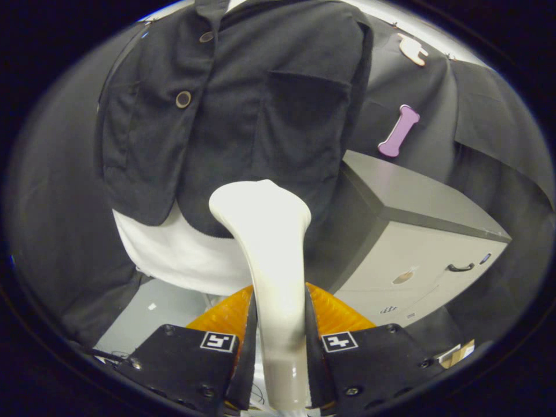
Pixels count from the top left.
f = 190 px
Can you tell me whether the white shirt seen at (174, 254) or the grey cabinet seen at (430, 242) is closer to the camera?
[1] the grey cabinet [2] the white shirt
1
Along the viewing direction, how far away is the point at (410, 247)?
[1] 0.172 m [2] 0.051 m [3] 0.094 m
1
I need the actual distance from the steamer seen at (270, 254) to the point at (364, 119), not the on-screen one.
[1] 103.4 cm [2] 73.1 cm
2
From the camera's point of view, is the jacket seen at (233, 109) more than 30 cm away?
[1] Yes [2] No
2
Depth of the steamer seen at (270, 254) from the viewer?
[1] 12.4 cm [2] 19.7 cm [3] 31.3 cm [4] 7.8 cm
1
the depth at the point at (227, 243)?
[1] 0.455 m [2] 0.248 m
2
